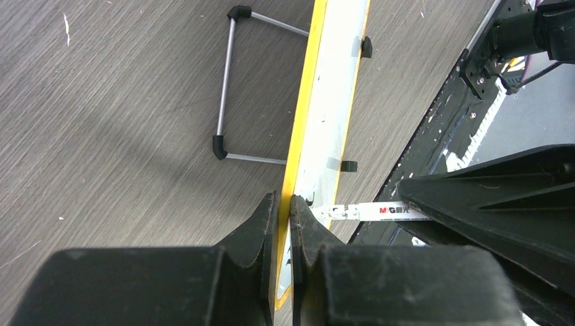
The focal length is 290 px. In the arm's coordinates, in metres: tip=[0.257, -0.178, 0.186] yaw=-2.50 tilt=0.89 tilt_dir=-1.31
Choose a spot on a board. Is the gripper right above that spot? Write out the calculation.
Board: pixel (312, 108)
Going straight down, the gripper lands at: (215, 172)
Gap right in the picture: about 0.018 m
Gap up in the picture: about 0.047 m
Picture right, in the arm's axes = (cos(yaw), sin(yaw)) = (cos(-2.50), sin(-2.50)) = (-0.801, -0.598)
Picture up, in the arm's axes = (-sin(yaw), cos(yaw)) = (0.598, -0.801)
Move = gap right * picture right + gap up * picture up = 0.018 * (-0.801, -0.598) + 0.047 * (0.598, -0.801) = (0.014, -0.048) m
Goal = tip + move = (0.257, -0.178) + (0.014, -0.048) = (0.271, -0.226) m
Length of the move = sqrt(0.014^2 + (-0.048)^2) = 0.050 m
Lined up (within 0.02 m)? 0.050 >= 0.02, so no
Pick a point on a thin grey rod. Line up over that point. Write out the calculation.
Thin grey rod: pixel (270, 20)
Going straight down, the gripper lands at: (215, 172)
Gap right in the picture: about 0.059 m
Gap up in the picture: about 0.162 m
Picture right, in the arm's axes = (cos(yaw), sin(yaw)) = (cos(-2.50), sin(-2.50)) = (-0.801, -0.598)
Picture up, in the arm's axes = (-sin(yaw), cos(yaw)) = (0.598, -0.801)
Move = gap right * picture right + gap up * picture up = 0.059 * (-0.801, -0.598) + 0.162 * (0.598, -0.801) = (0.050, -0.165) m
Goal = tip + move = (0.257, -0.178) + (0.050, -0.165) = (0.307, -0.343) m
Length of the move = sqrt(0.050^2 + (-0.165)^2) = 0.172 m
Lined up before the move (within 0.02 m)? 0.172 >= 0.02, so no
